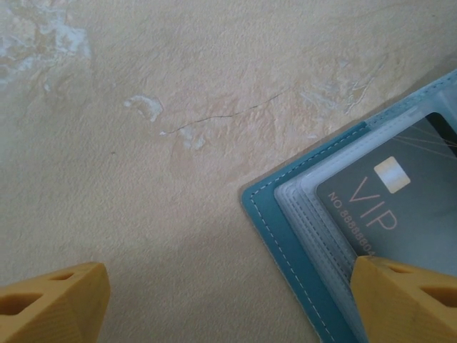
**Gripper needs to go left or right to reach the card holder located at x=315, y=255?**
Right

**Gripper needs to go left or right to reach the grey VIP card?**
Right

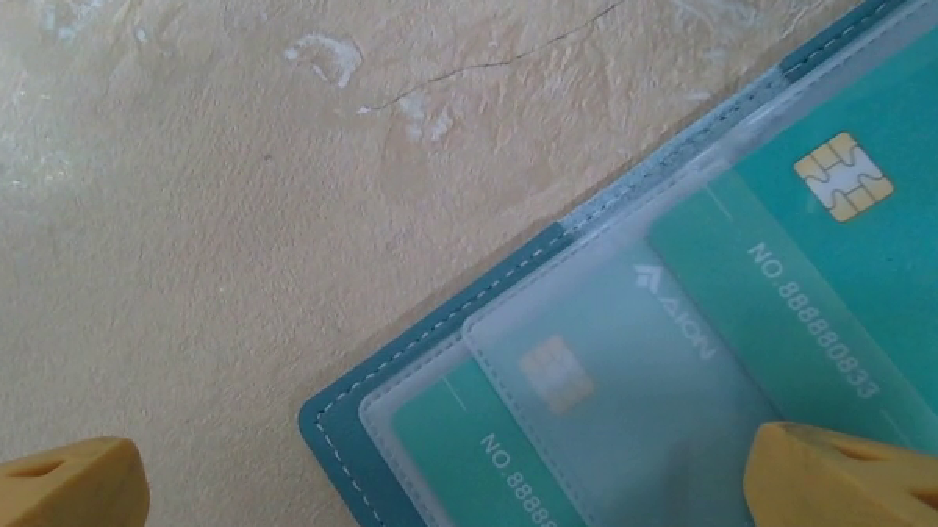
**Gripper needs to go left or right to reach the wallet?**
Right

